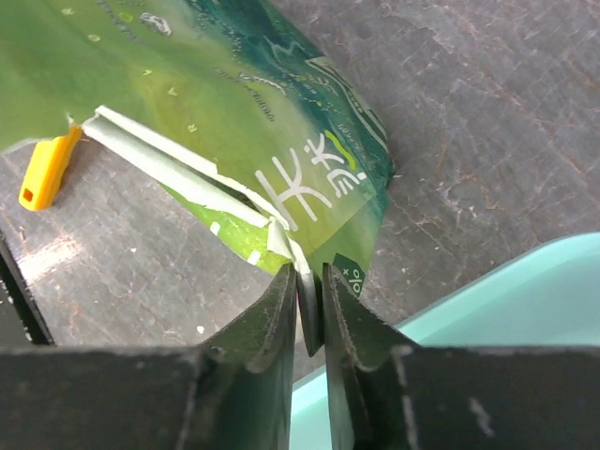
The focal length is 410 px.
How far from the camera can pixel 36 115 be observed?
4.42 inches

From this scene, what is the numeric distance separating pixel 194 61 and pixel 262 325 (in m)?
0.111

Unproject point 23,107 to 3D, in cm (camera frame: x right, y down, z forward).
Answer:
(-7.5, -3.2, 11.1)

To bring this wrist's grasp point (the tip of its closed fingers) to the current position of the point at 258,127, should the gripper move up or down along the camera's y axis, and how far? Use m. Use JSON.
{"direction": "up", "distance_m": 0.055}

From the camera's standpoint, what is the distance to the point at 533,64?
1.013 feet

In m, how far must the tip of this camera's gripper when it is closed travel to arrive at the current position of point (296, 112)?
0.072

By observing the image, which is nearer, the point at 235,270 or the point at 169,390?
the point at 169,390

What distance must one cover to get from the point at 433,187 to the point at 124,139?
265 millimetres

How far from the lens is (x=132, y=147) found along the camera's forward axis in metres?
0.123

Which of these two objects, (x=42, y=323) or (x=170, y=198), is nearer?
(x=170, y=198)

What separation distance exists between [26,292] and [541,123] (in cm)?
50.2

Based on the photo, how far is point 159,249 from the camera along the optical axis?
0.383 meters

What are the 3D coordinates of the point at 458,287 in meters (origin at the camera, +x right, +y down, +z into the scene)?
(0.133, 0.052, 0.332)

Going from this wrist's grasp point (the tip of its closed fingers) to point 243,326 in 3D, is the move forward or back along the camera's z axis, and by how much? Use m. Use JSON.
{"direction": "back", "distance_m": 0.060}

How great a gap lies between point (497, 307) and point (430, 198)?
12.6cm

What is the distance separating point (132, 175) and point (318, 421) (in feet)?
0.895

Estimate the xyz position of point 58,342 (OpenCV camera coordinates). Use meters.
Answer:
(-0.243, 0.119, 0.412)

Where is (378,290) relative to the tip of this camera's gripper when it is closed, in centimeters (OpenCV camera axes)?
(6.4, 3.8, 19.6)

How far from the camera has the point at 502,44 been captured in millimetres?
313

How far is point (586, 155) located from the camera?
1.004ft

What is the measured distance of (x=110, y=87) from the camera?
125 mm

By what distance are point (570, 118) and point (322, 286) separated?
28.6cm

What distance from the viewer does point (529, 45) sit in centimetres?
30.9

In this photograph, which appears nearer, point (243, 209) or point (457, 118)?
point (243, 209)

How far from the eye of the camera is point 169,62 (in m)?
0.144

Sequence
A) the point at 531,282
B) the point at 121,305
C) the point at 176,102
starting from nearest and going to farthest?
the point at 176,102
the point at 531,282
the point at 121,305

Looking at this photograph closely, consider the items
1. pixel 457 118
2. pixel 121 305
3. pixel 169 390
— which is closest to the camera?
pixel 169 390
